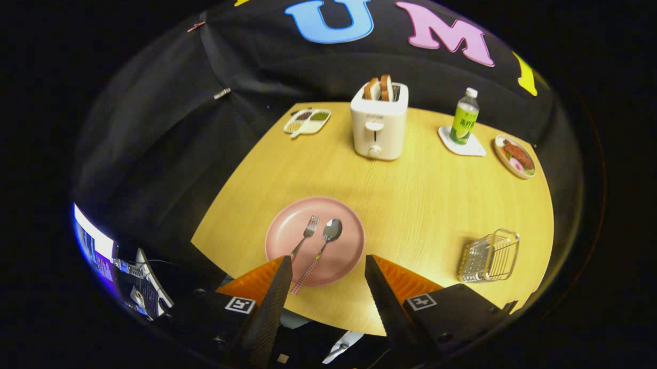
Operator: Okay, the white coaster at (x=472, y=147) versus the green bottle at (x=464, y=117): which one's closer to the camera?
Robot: green bottle
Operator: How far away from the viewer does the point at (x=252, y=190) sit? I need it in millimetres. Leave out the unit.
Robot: 475
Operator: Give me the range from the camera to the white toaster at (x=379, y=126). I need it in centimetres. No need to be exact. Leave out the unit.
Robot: 35
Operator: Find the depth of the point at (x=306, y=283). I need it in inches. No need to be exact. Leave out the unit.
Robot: 11
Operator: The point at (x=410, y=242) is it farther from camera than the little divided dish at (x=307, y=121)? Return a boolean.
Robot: false
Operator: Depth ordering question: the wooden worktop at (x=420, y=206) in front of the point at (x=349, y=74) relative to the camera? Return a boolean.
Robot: true
